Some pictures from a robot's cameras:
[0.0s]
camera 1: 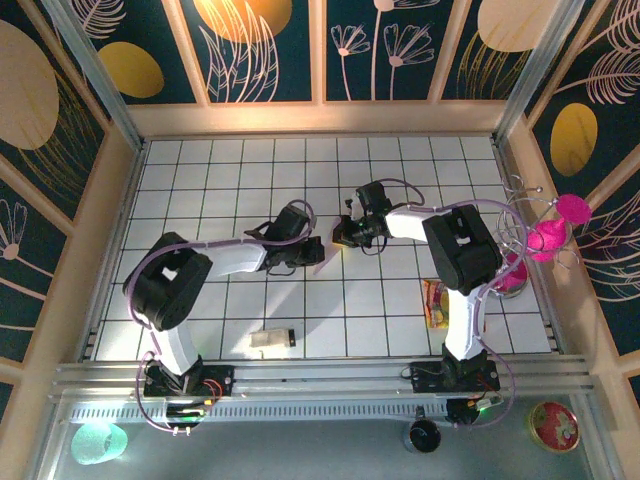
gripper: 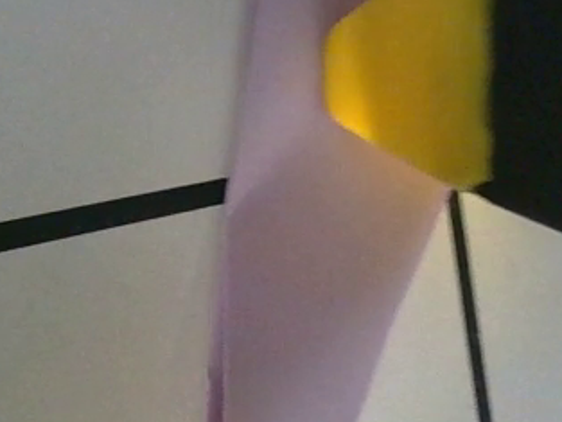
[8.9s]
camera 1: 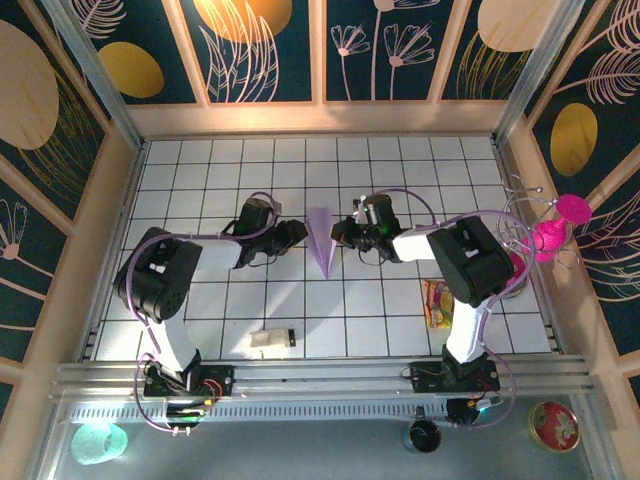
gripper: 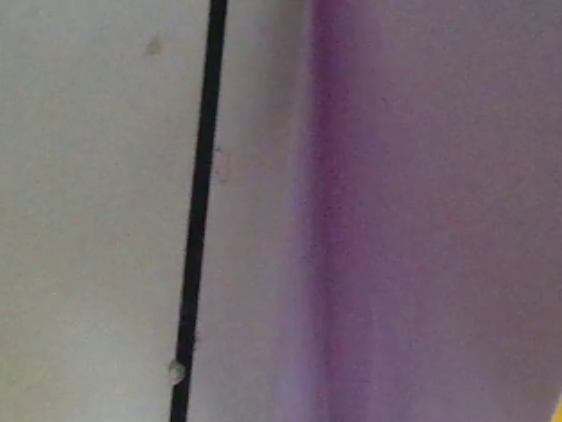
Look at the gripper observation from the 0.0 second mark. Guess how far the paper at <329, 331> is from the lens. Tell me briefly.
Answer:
12.4 centimeters from the camera.
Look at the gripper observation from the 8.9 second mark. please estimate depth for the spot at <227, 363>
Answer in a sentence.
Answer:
The spot at <227, 363> sits about 12.6 centimeters away.
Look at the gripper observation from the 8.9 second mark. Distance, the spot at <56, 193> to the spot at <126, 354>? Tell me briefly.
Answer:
About 2.7 centimeters.
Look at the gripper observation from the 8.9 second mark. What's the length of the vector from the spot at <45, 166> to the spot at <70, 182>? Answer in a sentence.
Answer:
That's roughly 0.4 centimeters.
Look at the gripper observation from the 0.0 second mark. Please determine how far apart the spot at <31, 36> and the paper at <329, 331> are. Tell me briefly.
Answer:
Around 6.6 centimeters, point to point.
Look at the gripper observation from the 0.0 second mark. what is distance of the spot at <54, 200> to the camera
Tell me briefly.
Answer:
Roughly 10.2 centimeters from the viewpoint.
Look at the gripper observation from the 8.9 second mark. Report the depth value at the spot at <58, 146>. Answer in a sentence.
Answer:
The spot at <58, 146> sits about 10.1 centimeters away.
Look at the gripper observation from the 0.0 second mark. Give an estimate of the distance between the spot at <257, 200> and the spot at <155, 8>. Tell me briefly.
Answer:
Just about 3.3 centimeters.
